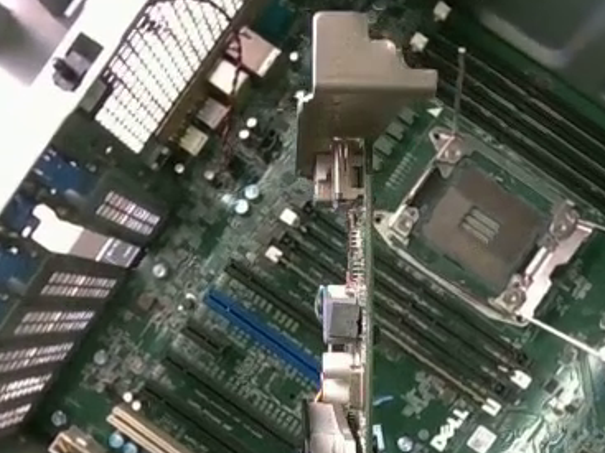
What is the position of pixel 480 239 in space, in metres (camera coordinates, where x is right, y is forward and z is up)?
(0.096, 0.352, -0.008)

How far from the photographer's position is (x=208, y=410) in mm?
347

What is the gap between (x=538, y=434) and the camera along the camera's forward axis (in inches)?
13.32

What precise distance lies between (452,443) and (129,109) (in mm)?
235

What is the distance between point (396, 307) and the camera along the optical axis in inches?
13.75

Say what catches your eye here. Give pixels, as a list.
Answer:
- silver bracket (353, 81)

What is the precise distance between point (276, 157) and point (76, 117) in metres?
0.147

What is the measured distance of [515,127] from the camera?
0.358 meters

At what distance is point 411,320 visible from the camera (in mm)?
347

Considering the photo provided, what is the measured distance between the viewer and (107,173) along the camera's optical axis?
0.846 feet

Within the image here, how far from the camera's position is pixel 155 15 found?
251 millimetres

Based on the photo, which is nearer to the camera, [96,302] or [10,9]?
[96,302]

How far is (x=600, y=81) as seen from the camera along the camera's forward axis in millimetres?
345

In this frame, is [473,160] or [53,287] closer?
[53,287]

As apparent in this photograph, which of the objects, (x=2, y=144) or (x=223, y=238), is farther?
(x=223, y=238)

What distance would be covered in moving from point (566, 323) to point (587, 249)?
0.138ft

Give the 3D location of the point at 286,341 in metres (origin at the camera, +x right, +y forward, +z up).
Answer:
(-0.009, 0.343, -0.062)

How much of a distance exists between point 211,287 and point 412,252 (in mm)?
111
